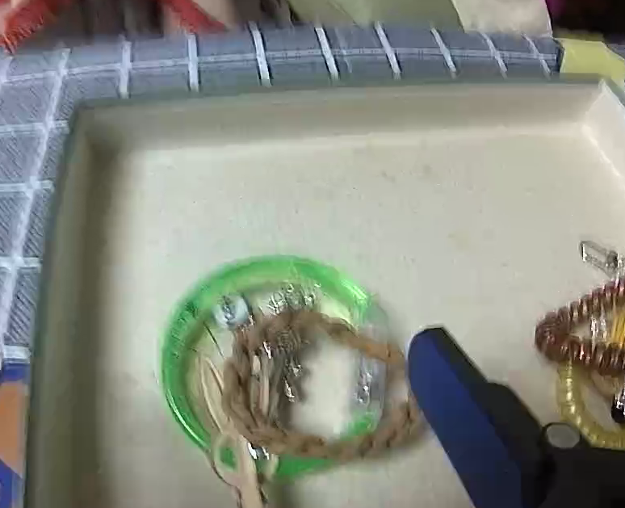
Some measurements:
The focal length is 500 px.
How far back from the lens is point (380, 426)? Approx. 15.7 centimeters.
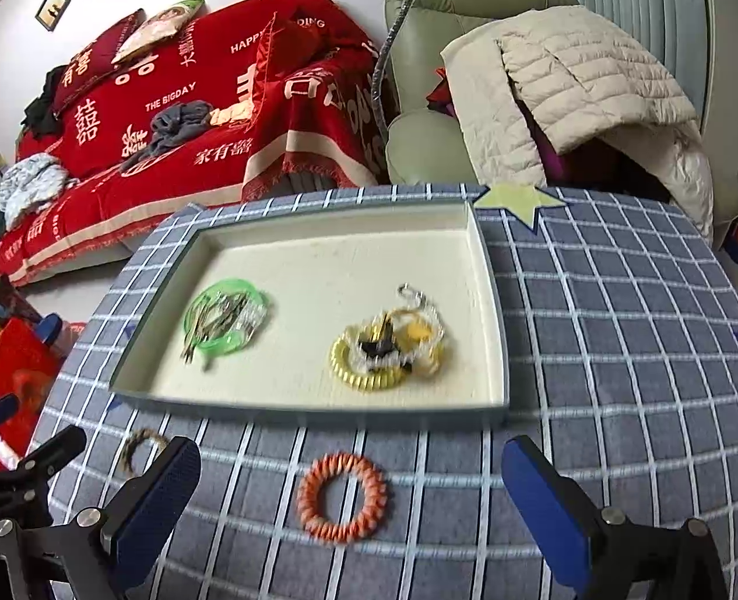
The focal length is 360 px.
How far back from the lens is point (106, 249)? Approx. 124.1 centimeters.
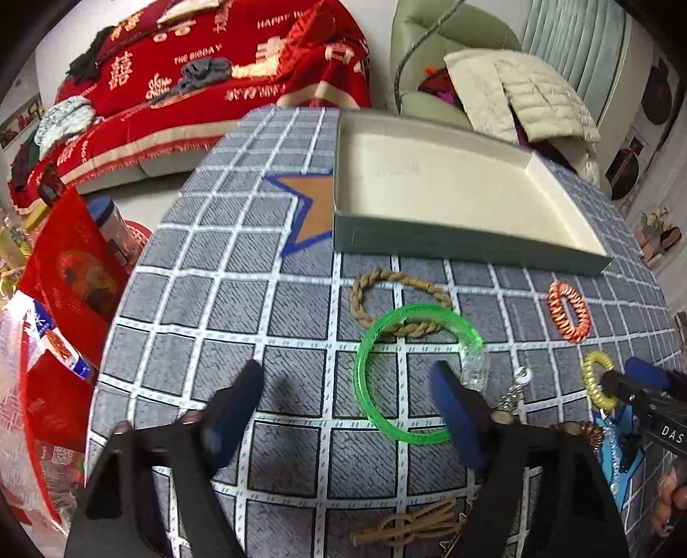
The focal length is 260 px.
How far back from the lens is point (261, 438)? Approx. 11.2 centimeters.
